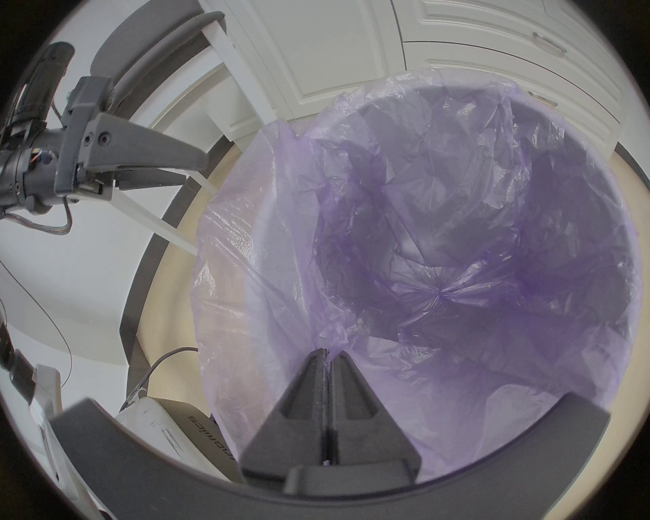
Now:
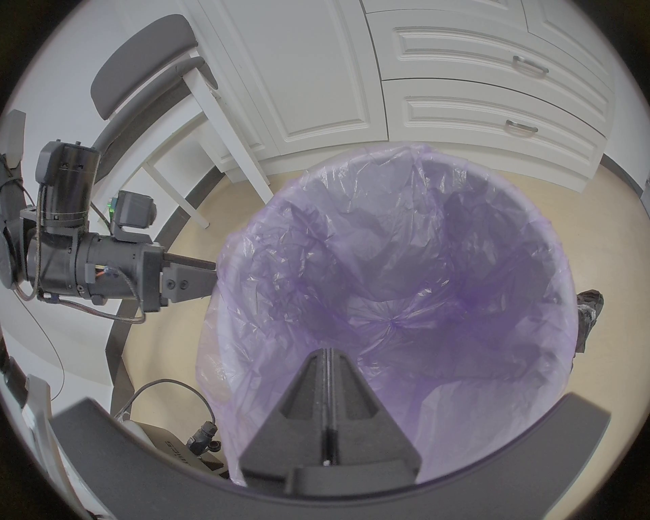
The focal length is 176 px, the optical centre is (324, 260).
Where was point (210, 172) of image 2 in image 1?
[219, 141]
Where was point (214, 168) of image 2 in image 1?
[223, 137]
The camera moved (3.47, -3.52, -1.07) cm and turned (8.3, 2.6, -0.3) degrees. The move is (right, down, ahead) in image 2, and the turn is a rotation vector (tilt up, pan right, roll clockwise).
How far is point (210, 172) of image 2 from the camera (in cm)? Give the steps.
Match in image 1: (219, 141)
Lens distortion: too large to triangulate
Estimated depth ≈ 88.5 cm
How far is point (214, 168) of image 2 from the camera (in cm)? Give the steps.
Match in image 1: (223, 137)
Lens distortion: too large to triangulate
Estimated depth ≈ 90.1 cm
